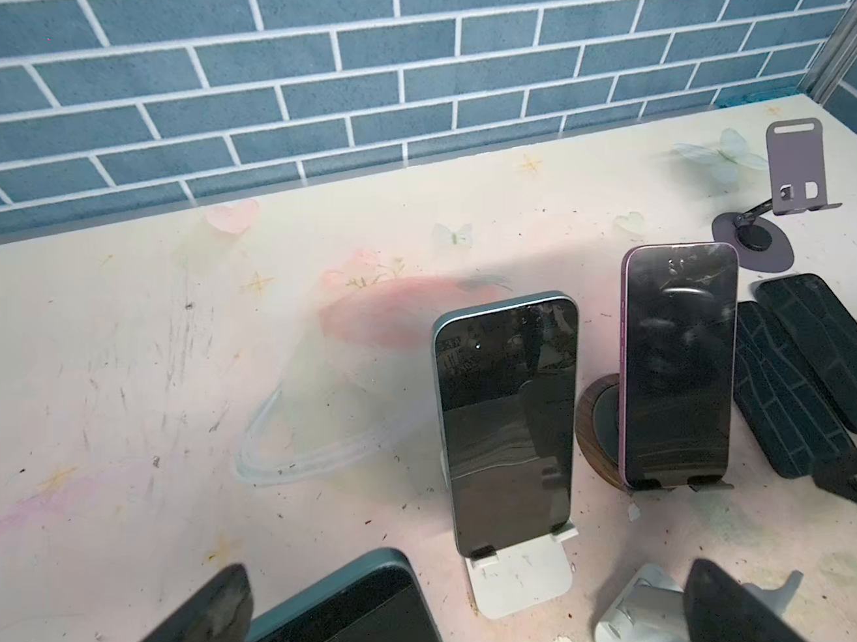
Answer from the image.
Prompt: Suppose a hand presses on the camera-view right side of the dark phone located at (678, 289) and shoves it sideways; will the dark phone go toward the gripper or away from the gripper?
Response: toward the gripper

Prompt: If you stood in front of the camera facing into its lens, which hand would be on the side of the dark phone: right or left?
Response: left

